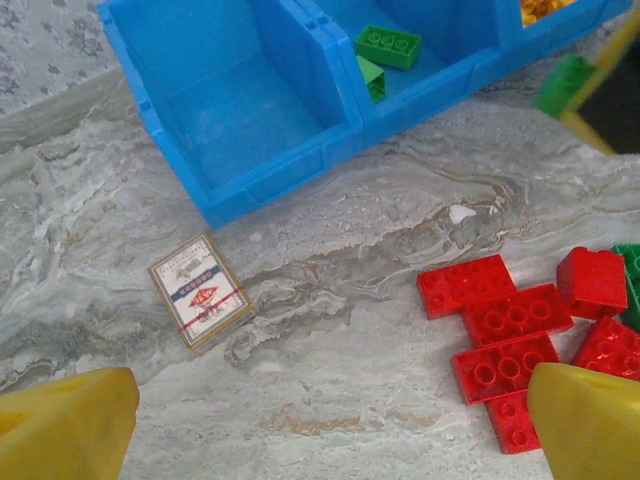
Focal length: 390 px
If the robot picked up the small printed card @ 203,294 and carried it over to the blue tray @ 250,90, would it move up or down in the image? Up
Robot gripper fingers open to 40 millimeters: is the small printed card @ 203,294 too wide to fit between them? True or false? True
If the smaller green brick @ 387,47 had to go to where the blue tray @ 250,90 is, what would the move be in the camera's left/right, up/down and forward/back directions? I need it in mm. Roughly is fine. 151 millimeters to the left, 35 millimeters down and 28 millimeters forward
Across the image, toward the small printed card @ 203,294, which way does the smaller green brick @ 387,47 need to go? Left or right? Left
